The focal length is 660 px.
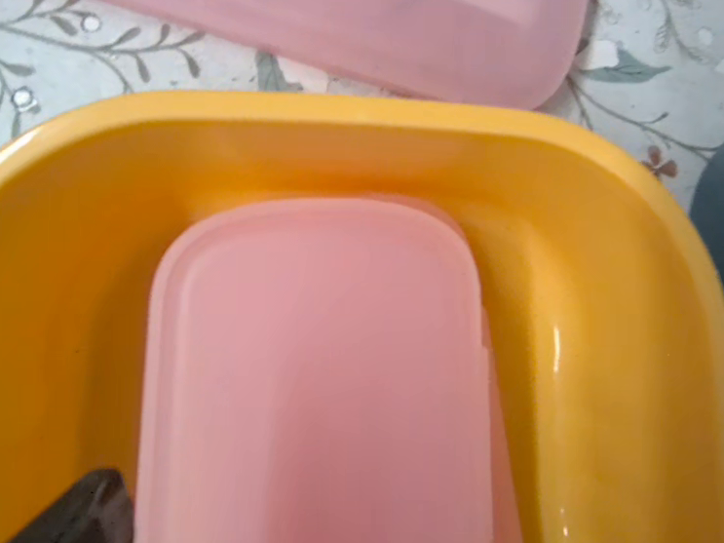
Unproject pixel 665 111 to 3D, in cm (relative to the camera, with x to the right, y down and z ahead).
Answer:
(10.7, -5.2, 21.3)

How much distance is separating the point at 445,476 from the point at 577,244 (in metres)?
0.068

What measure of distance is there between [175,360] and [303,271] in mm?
29

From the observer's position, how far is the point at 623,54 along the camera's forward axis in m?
0.211

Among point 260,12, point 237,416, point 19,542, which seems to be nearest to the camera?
point 19,542

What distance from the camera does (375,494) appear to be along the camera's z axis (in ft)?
0.466

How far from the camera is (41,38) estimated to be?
0.639 feet

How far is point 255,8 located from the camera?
18.4 cm

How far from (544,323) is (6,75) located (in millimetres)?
169

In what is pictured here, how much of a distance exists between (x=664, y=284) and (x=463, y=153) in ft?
0.186

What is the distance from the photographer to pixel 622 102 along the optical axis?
0.694ft

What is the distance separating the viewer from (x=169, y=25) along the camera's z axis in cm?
19.8

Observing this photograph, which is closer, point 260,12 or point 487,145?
point 487,145

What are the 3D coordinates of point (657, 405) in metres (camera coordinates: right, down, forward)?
(0.073, 0.030, 0.162)

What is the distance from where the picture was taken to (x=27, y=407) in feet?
0.557

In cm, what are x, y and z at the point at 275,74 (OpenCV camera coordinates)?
(-2.6, -5.8, 20.3)

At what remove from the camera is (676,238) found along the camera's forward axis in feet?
0.467

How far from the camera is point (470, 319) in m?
0.145

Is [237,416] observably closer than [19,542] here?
No

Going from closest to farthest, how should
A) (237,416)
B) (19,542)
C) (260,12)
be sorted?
(19,542) < (237,416) < (260,12)

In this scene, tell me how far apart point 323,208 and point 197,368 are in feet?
0.125

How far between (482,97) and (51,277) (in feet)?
0.401
